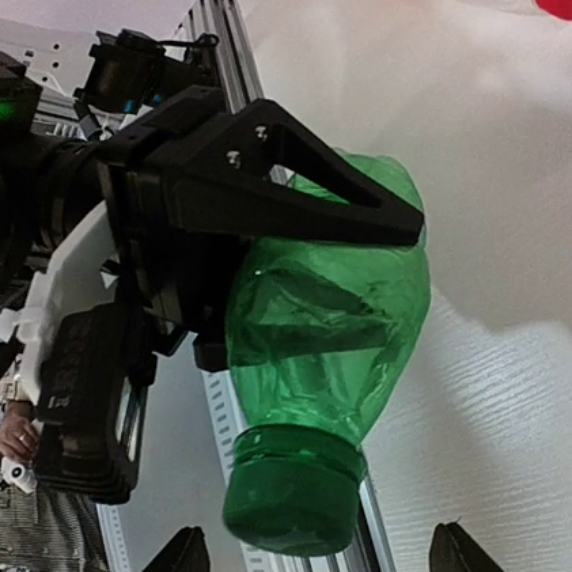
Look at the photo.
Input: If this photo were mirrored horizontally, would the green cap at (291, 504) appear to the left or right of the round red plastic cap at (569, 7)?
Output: right
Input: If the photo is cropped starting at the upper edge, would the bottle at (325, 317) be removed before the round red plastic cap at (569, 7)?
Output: no
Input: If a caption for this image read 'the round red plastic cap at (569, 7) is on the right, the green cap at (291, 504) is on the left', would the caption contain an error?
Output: no
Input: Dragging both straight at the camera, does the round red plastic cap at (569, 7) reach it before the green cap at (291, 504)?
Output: no
